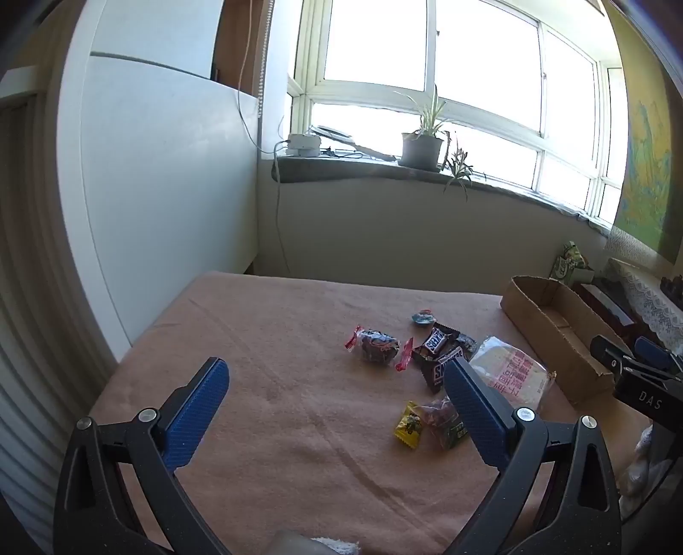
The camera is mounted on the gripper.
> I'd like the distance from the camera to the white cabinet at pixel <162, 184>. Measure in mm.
about 326 mm
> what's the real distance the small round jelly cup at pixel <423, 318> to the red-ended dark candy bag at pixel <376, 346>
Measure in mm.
about 110 mm
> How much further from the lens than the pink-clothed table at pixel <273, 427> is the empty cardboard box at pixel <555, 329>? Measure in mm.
about 48 mm
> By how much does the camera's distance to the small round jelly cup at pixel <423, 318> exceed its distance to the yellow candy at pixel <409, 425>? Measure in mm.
about 149 mm
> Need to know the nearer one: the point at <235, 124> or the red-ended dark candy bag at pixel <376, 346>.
the red-ended dark candy bag at pixel <376, 346>
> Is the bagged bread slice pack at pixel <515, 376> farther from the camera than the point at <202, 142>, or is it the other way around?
the point at <202, 142>
